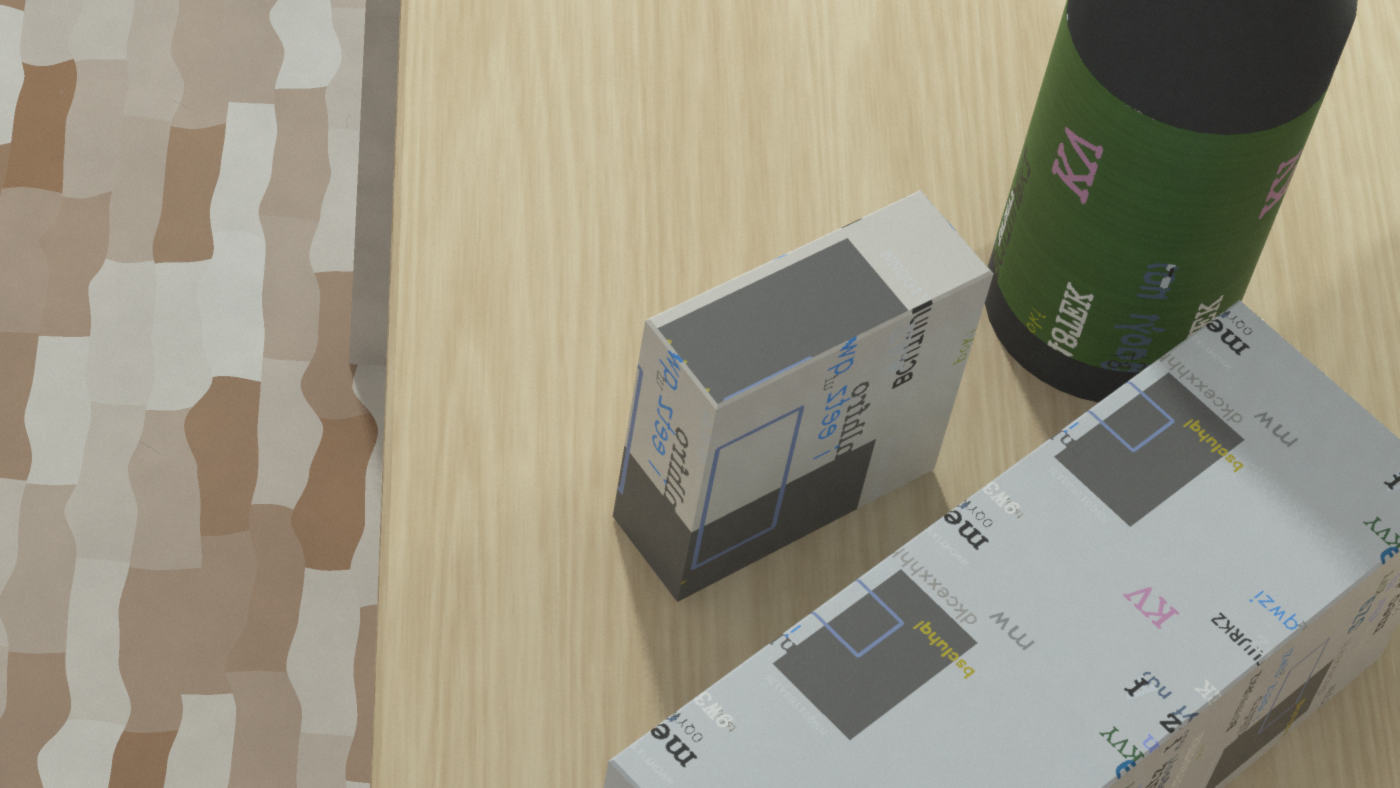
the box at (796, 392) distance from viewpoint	77.5 cm
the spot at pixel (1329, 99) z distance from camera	95.1 cm
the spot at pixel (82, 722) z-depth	158.4 cm
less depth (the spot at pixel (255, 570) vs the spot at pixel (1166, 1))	The spot at pixel (1166, 1)
